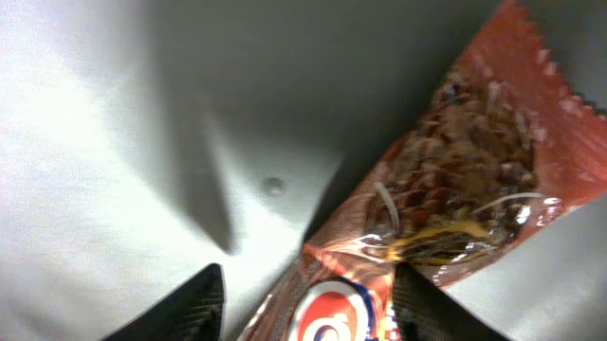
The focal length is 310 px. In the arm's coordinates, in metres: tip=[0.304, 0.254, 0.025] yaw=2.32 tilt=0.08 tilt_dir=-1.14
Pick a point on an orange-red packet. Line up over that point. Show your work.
Orange-red packet: pixel (496, 167)
Spot straight below the gripper: (302, 279)
Offset right in the picture ≈ 0.044 m
Offset up in the picture ≈ 0.042 m
Picture right, in the arm's axes = (cos(yaw), sin(yaw)) = (cos(2.32), sin(2.32)) = (-0.681, 0.732)
Picture up, in the arm's axes = (-sin(yaw), cos(yaw)) = (-0.732, -0.681)
Move = offset right · picture right + offset up · picture up = 0.044 · (-0.681, 0.732) + 0.042 · (-0.732, -0.681) = (-0.061, 0.004) m
Target = tip + move = (0.304, 0.254) + (-0.061, 0.004) = (0.243, 0.258) m
Distance to move = √((-0.061)² + 0.004²) = 0.061 m
Lined up already (within 0.02 m)? 0.061 ≥ 0.02, so no
